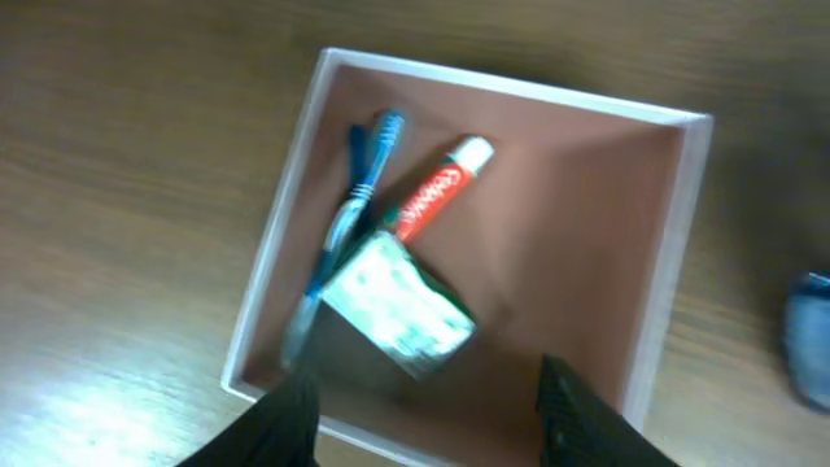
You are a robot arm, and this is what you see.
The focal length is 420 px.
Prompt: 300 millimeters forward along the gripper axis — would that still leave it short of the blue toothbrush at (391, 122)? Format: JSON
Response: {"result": false}

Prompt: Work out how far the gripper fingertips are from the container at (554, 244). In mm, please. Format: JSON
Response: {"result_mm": 214}

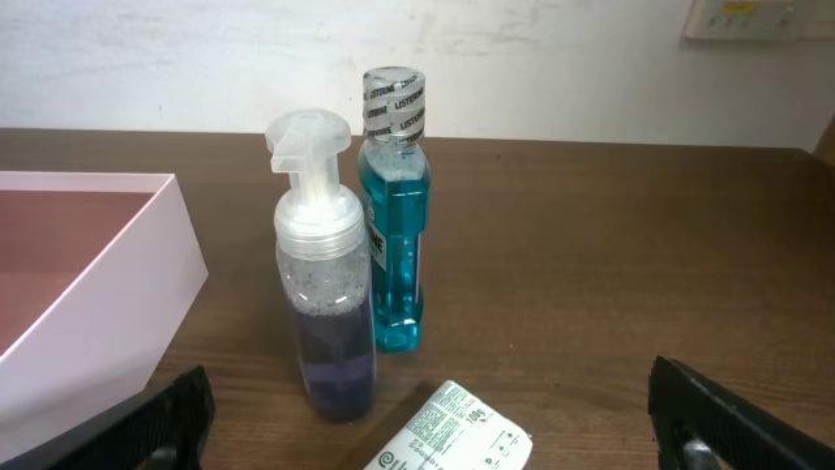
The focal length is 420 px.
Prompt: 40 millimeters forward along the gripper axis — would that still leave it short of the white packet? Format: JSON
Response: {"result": true}

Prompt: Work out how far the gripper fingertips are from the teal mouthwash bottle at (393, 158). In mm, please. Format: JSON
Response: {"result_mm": 140}

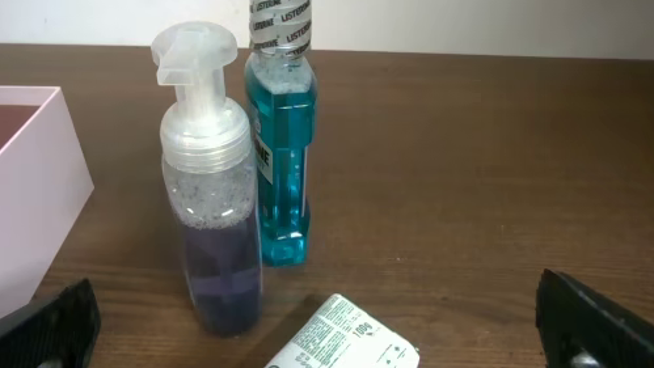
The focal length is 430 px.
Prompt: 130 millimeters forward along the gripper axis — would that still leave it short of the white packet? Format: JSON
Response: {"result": false}

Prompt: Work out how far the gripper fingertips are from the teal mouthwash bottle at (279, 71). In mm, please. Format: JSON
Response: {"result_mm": 141}

